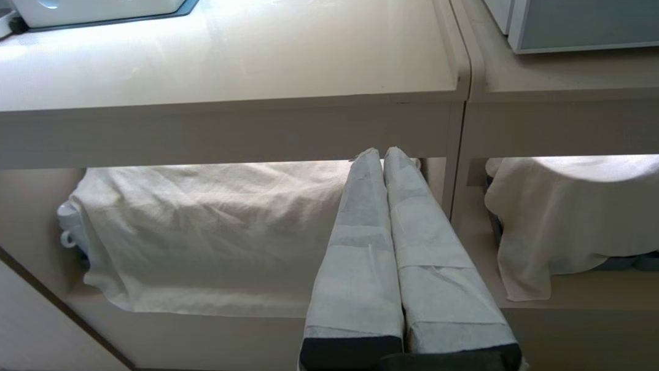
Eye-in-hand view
<question>Please tell me whether the spot at (77, 330) or the spot at (228, 178) is farther from the camera.
A) the spot at (228, 178) B) the spot at (77, 330)</question>
<answer>B</answer>
<question>What's the camera depth reading for the spot at (88, 313)?
A) 934.9 centimeters B) 96.7 centimeters C) 206.1 centimeters D) 438.9 centimeters</question>
<answer>B</answer>
<question>Which is further into the scene, the spot at (557, 363) or the spot at (276, 42)?
A) the spot at (557, 363) B) the spot at (276, 42)</question>
<answer>A</answer>
<question>I'm trying to figure out if the spot at (190, 129) or the spot at (597, 293) is closer to the camera. Which?
A) the spot at (190, 129) B) the spot at (597, 293)</question>
<answer>A</answer>
